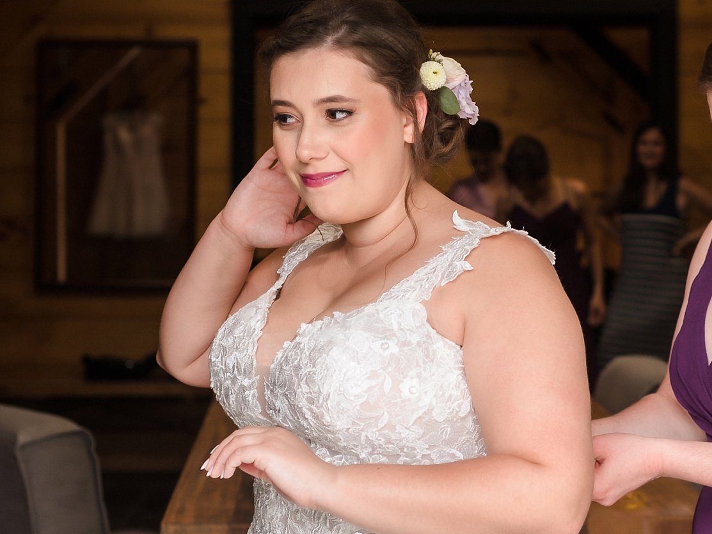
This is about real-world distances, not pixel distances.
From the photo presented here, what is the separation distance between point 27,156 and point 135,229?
0.64m

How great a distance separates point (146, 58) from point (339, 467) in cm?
597

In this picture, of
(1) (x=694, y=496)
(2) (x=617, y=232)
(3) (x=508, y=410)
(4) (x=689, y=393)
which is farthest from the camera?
(2) (x=617, y=232)

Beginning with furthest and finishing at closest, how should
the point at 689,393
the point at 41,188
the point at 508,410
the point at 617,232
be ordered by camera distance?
the point at 41,188, the point at 617,232, the point at 689,393, the point at 508,410

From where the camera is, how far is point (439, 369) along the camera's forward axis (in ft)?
4.90

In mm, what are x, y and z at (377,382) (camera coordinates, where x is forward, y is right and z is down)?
(1503, 23, 122)

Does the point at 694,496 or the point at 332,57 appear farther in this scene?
the point at 694,496

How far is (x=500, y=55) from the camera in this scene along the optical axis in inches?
377

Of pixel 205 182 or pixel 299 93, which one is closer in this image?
pixel 299 93

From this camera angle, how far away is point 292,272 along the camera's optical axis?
5.82ft

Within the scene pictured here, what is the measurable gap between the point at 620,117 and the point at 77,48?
12.4 feet

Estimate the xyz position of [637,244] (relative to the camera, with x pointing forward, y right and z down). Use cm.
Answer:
(558, 111, -9)

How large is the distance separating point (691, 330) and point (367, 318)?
1.66ft

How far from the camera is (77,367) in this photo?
719cm

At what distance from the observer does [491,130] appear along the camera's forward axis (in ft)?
18.8

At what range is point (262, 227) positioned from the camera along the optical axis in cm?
176

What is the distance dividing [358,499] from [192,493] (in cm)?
134

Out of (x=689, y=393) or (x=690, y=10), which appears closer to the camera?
(x=689, y=393)

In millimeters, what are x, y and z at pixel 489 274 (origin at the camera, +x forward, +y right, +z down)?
(1492, 140, 8)

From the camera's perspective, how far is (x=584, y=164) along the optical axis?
9.48m

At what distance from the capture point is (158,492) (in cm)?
663

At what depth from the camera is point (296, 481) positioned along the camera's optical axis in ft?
4.63

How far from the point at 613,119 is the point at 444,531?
26.9ft
